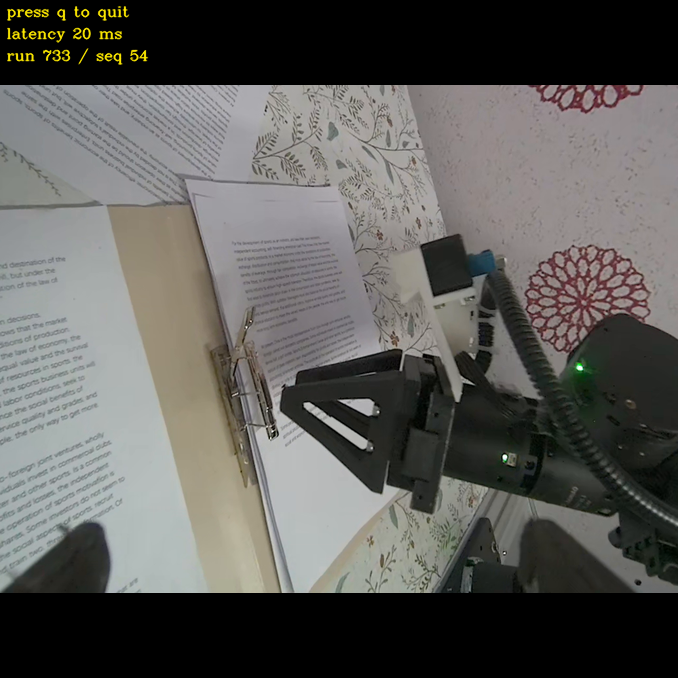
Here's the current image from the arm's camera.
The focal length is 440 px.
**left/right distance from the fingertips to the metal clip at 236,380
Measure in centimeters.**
left by 6.3

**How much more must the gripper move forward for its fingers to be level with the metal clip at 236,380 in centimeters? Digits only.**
21.2

